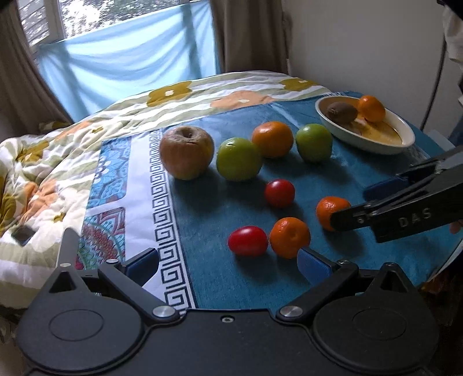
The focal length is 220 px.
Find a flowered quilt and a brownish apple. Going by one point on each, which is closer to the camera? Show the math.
Flowered quilt: at (47, 174), depth ≈ 72.5 cm
Brownish apple: at (187, 146), depth ≈ 24.2 cm
Compare the depths: 24.2 < 72.5
Answer: brownish apple
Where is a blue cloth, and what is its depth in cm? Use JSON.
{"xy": [164, 47], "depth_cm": 123.2}
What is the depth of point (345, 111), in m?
0.33
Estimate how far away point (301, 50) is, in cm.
117.3
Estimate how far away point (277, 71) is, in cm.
143.4
